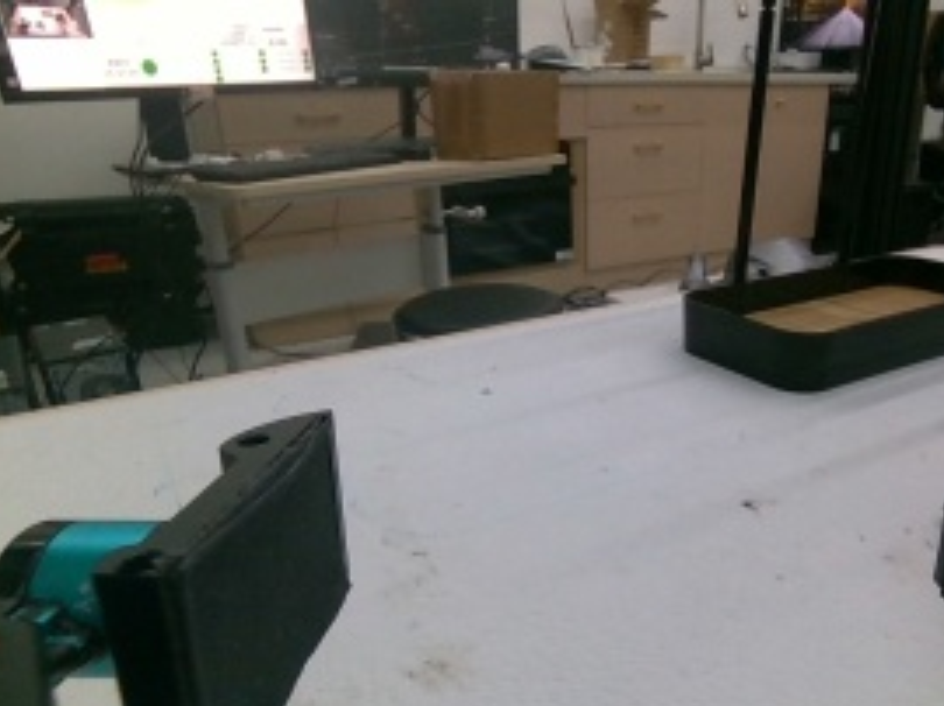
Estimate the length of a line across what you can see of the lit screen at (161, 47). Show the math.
Physical span ≈ 55.0 cm
Edge pixels: (8, 47), (309, 47)
Span in pixels = 309 − 8 = 301 px
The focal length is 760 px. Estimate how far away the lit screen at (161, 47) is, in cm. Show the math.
Distance from the camera = focal length × physical span ÷ span in pixels = 760 × 55.0 ÷ 301 = 138.9 cm
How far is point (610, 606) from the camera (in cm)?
21.8
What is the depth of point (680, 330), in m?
0.463
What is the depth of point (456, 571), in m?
0.235
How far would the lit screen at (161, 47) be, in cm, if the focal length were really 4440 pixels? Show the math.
Distance from the camera = focal length × physical span ÷ span in pixels = 4440 × 55.0 ÷ 301 = 811.3 cm
